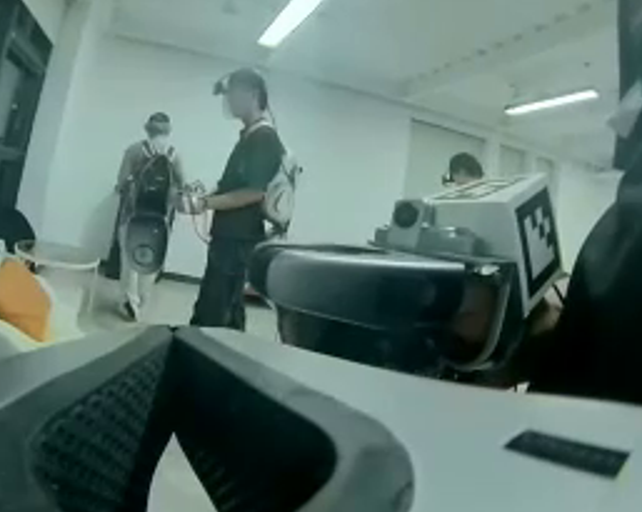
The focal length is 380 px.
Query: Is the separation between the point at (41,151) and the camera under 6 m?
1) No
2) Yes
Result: 2)
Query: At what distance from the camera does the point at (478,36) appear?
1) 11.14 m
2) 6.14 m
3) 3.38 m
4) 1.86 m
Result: 3)
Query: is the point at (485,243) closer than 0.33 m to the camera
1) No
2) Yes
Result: 2)
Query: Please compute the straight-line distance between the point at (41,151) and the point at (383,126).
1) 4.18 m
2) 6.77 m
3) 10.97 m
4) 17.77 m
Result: 1)
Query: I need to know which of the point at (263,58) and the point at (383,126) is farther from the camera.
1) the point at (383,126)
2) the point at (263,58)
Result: 1)
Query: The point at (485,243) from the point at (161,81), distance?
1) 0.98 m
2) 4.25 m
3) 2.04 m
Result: 2)
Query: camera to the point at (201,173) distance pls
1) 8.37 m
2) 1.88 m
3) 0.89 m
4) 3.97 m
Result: 4)
